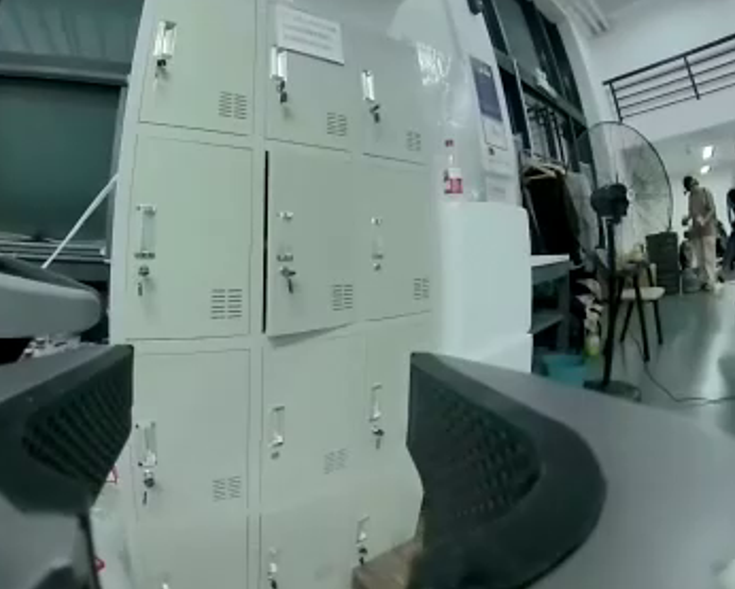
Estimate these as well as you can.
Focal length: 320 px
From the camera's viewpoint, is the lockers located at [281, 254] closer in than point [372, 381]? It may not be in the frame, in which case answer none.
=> Yes.
